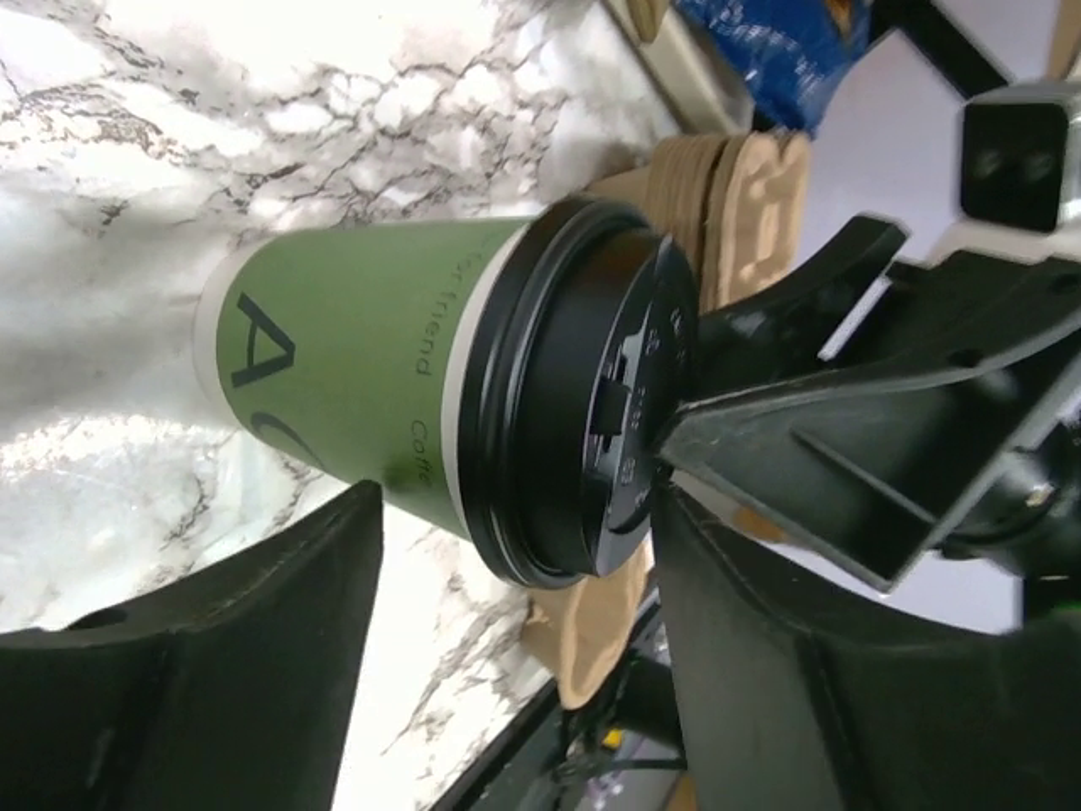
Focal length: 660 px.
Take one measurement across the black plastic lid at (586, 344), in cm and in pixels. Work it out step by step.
Real size ≈ 8.1 cm
Endpoints: (519, 581), (625, 207)
Apparent size = √((625 - 519)² + (581 - 207)²) = 389 px
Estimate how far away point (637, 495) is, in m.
0.156
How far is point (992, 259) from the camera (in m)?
0.203
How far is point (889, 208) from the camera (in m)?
0.643
